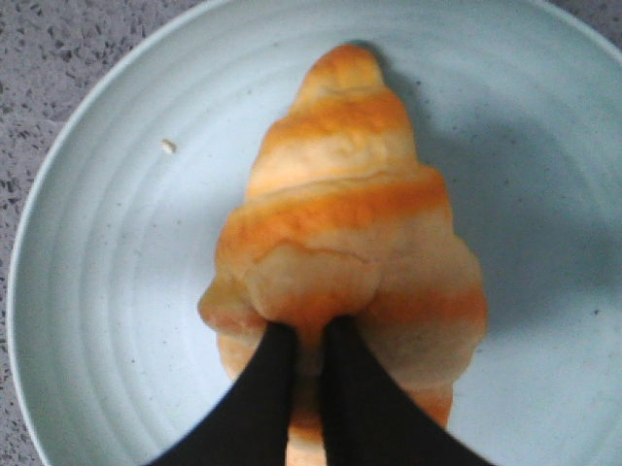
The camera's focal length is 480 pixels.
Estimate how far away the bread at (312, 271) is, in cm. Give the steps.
Actual size: about 7.5 cm
Opposite edges: (205, 320), (450, 209)
Size in pixels = sqrt((450 - 205)^2 + (320 - 209)^2) = 269 px
Distance from the camera = focal length * actual size / size in pixels = 480 * 7.5 / 269 = 13.4 cm
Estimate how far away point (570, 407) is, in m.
0.158
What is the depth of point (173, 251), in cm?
15.5
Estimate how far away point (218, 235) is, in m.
0.153
